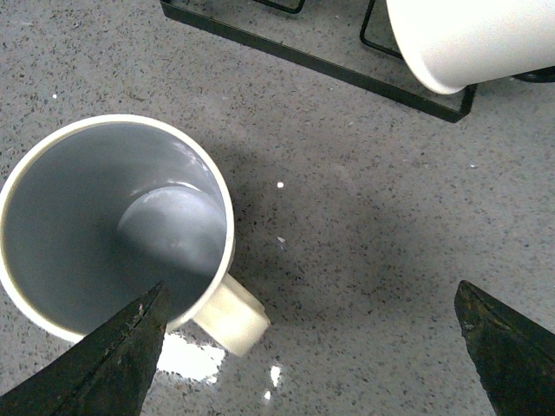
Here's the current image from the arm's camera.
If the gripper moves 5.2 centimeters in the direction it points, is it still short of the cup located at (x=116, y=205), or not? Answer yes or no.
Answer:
yes
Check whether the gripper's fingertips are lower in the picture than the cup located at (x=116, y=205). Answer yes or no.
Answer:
Yes.
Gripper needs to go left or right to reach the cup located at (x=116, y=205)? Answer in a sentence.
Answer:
The side of the gripper that the cup located at (x=116, y=205) is on is the left.
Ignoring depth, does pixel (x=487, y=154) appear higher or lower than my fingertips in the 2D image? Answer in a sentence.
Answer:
Pixel (x=487, y=154) is higher in the 2D image.
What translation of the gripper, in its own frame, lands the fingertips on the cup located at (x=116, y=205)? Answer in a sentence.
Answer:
The fingertips will meet the cup located at (x=116, y=205) after a gripper-frame move of 10.0 centimeters left, 2.5 centimeters down and 9.6 centimeters forward.
